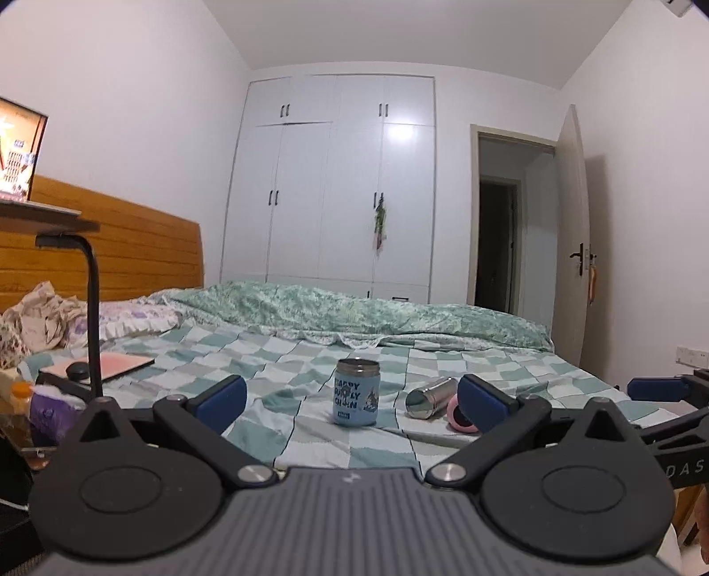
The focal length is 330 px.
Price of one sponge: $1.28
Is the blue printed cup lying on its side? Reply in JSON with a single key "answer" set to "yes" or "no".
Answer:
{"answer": "no"}
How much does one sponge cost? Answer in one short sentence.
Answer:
One sponge costs $1.28.
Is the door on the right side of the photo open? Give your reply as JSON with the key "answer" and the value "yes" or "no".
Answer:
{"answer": "yes"}
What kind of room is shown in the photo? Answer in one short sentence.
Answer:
It is a bedroom.
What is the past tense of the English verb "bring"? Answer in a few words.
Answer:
It is "brought".
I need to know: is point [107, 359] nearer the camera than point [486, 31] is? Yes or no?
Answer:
Yes.
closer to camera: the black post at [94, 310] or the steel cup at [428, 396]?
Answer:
Looks like the black post.
